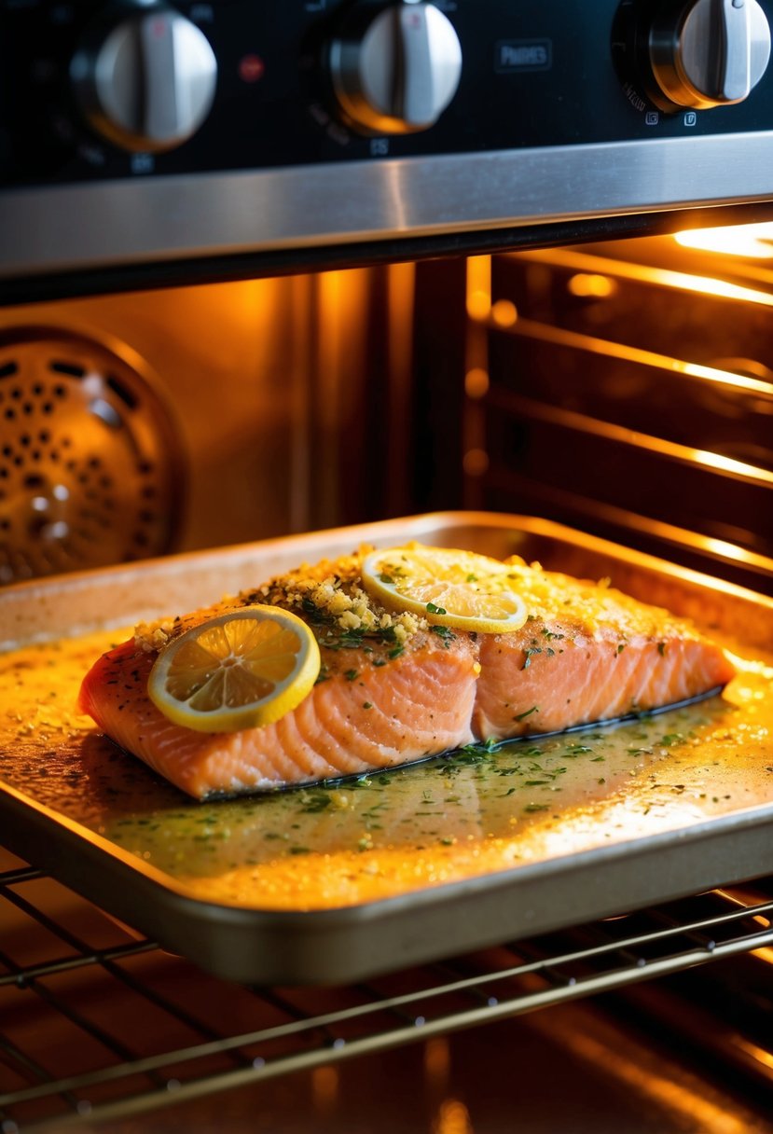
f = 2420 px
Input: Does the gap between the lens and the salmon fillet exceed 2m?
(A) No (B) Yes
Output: (A)
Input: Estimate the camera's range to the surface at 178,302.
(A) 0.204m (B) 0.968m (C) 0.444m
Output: (B)
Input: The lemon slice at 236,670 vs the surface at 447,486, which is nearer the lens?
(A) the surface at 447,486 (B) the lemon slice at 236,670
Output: (B)
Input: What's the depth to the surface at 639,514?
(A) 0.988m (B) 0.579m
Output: (A)
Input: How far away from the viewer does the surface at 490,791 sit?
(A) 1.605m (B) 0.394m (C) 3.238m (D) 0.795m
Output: (D)
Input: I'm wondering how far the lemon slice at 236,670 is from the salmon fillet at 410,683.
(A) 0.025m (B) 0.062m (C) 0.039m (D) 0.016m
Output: (B)
